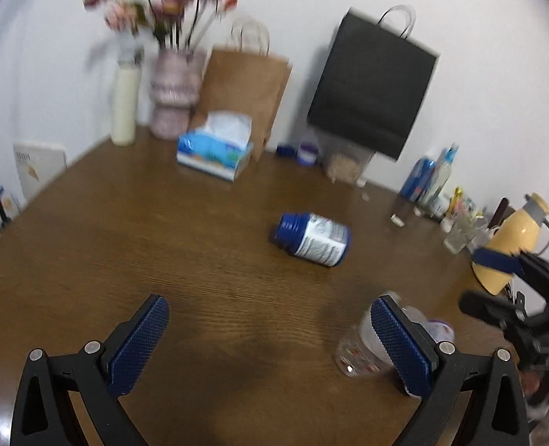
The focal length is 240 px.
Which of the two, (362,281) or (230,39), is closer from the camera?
(362,281)

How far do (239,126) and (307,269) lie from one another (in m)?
0.321

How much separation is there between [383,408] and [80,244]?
425mm

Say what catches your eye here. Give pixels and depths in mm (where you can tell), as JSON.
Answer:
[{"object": "yellow thermos", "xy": [512, 248]}, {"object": "cup", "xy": [356, 355], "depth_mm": 204}]

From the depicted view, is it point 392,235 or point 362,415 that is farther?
point 392,235

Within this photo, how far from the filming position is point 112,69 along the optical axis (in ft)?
1.618

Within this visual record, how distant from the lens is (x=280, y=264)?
33.2 centimetres

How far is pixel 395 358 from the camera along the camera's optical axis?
0.078 meters

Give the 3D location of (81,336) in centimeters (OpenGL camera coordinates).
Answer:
(-19.1, -11.2, -15.8)

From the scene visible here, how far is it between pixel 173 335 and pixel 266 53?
2.123ft

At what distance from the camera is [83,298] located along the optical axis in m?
0.189

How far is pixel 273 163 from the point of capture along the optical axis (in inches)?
23.95

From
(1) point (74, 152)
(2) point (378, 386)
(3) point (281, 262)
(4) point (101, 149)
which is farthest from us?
(1) point (74, 152)

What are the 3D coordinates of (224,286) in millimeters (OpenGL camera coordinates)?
(-59, -75, -274)

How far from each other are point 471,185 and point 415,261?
0.642 m

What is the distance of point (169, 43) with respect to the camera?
15.95 inches

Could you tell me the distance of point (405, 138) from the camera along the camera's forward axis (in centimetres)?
52.3

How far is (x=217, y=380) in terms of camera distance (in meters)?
0.183
